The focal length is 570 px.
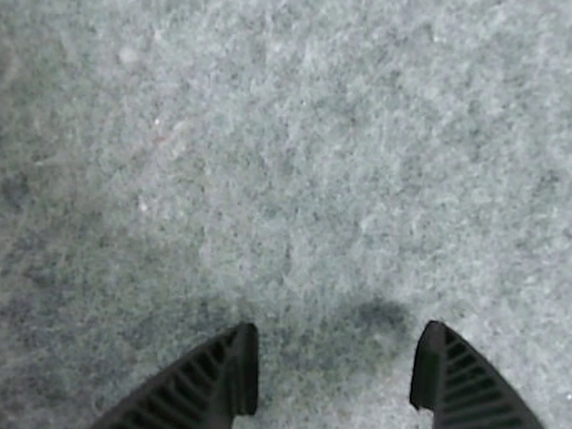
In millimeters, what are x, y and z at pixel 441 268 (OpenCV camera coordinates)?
(36, 13, 129)

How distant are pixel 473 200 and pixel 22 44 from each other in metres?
0.119

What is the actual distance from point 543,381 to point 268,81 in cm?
9.5

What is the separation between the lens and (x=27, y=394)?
15.1 cm

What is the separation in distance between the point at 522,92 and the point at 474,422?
0.074m

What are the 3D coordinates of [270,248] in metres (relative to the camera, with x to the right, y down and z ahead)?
(-0.004, 0.008, 0.137)

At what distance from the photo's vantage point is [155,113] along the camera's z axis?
0.143 m

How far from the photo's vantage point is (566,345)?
12.4 cm

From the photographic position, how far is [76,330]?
0.485 feet

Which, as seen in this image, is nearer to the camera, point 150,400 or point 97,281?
point 150,400

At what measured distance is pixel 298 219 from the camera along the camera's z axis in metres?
0.136

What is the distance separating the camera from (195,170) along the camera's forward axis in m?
0.141

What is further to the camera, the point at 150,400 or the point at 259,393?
the point at 259,393

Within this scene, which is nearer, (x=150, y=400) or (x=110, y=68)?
(x=150, y=400)

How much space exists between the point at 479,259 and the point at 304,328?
0.145 ft

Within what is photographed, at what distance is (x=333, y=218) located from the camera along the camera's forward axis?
0.134 meters

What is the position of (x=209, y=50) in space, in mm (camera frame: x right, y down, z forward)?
(-18, -39, 140)

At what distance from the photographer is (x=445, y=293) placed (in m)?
0.129

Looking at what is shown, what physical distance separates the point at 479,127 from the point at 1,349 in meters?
0.132

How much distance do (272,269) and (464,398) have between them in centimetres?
5.7

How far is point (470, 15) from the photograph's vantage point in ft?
0.418
